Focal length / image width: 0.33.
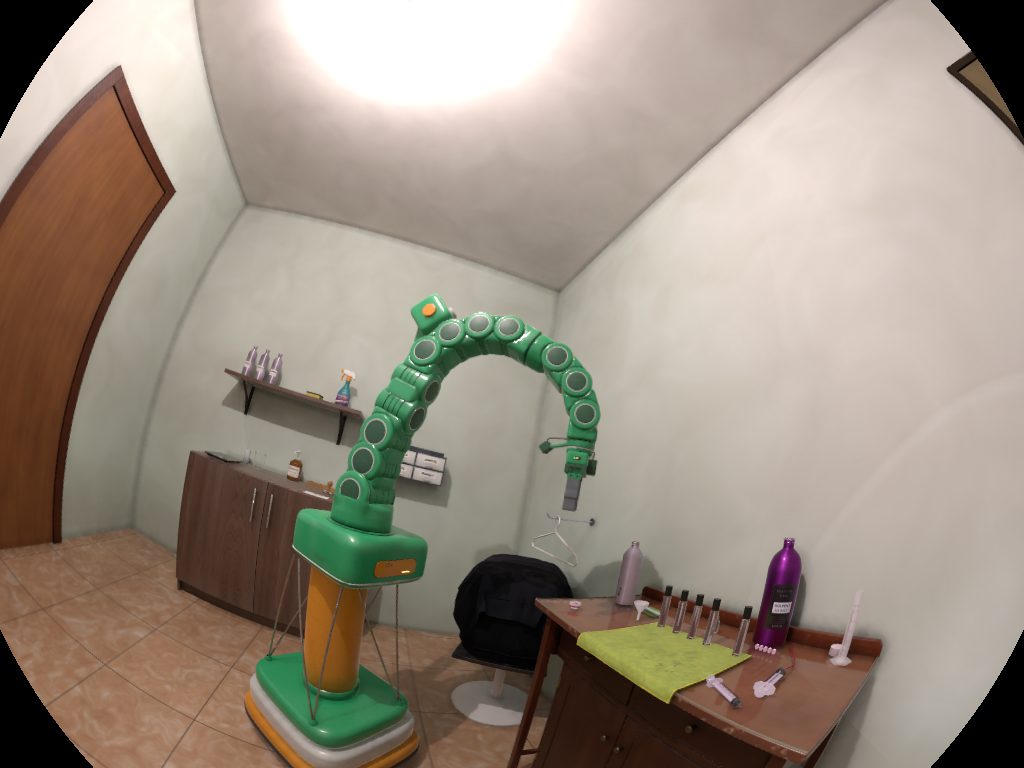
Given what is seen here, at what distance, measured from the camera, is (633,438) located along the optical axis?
1338mm

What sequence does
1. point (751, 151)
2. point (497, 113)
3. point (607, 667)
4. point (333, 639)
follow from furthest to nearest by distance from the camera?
point (497, 113), point (751, 151), point (333, 639), point (607, 667)

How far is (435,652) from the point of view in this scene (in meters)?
1.488

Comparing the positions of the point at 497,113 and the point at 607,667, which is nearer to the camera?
the point at 607,667

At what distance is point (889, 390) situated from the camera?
1.383 ft

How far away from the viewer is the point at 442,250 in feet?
7.775

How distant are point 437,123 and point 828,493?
2.067m

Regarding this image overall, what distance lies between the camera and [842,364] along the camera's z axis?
560 millimetres

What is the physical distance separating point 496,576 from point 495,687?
2.133ft

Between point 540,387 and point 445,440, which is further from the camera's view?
point 540,387

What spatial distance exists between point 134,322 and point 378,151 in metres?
1.792

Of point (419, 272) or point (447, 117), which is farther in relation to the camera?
point (419, 272)

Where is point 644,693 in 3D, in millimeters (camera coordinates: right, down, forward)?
(261, 611, 442)

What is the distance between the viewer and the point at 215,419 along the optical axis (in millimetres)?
1586

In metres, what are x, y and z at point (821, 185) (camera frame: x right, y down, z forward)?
(0.956, -0.613, 0.616)

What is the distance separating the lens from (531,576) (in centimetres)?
111.8

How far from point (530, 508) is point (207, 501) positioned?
1880 mm

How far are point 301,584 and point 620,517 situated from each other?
150.6 centimetres

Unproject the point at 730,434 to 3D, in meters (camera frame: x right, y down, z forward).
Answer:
(0.658, 0.152, 0.879)

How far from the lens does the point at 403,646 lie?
4.801 ft

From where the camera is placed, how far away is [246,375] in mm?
1528

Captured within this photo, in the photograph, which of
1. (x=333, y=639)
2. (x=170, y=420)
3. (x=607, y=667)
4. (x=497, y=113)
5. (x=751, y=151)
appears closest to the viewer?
(x=607, y=667)

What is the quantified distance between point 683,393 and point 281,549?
1.876 metres
